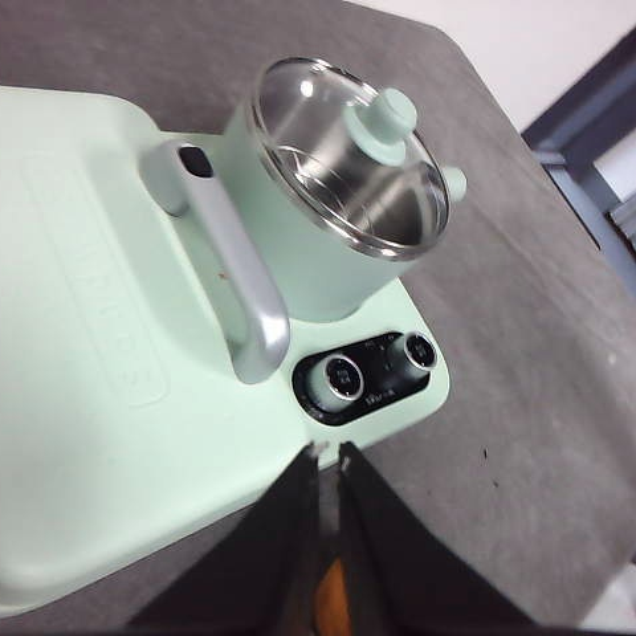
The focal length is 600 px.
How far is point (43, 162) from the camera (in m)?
0.32
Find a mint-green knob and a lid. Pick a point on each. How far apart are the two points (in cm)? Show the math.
Mint-green knob: pixel (379, 126), depth ≈ 36.3 cm
Lid: pixel (379, 158), depth ≈ 36.5 cm
Difference across the image ≈ 1.8 cm
Depth difference = 36.5 − 36.3 = 0.2 cm
Distance = √(difference across the image² + depth difference²) = √(1.8² + 0.2²) = 1.8 cm
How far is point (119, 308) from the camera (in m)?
0.29
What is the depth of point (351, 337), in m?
0.43
